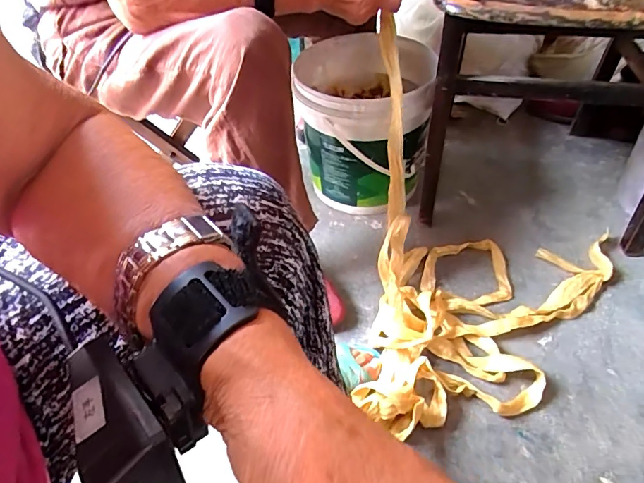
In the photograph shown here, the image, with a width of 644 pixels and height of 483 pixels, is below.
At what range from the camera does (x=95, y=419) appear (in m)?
0.17

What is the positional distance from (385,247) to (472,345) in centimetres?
19.9

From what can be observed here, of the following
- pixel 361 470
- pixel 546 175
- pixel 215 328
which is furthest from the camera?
pixel 546 175

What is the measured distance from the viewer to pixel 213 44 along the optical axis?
459 millimetres

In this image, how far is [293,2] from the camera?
603mm

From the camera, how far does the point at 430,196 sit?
815 mm

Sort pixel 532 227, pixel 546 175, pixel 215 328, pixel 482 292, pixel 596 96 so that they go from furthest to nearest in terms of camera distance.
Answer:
pixel 546 175 > pixel 532 227 > pixel 482 292 > pixel 596 96 > pixel 215 328

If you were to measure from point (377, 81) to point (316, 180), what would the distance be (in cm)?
22.8

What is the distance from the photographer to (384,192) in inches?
32.68

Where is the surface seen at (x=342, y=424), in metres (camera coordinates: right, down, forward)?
(0.006, 0.057, 0.140)

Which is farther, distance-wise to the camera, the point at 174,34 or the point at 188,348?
the point at 174,34

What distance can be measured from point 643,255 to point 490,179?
309 millimetres

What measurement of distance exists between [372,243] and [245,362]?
0.70 m

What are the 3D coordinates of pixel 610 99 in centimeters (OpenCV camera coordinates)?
(42.1, -20.8, 65.3)

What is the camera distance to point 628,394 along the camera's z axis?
62.9 centimetres

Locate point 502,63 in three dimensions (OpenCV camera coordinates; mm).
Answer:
(459, -453, 1139)

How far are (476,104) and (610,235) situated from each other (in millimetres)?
468

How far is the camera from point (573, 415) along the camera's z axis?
0.61 meters

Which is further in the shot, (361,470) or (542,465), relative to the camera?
(542,465)

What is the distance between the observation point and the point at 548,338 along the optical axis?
0.69m

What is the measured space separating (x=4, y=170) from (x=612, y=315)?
2.682ft

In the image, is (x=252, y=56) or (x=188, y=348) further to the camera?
(x=252, y=56)

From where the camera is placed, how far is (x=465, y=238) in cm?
85.3
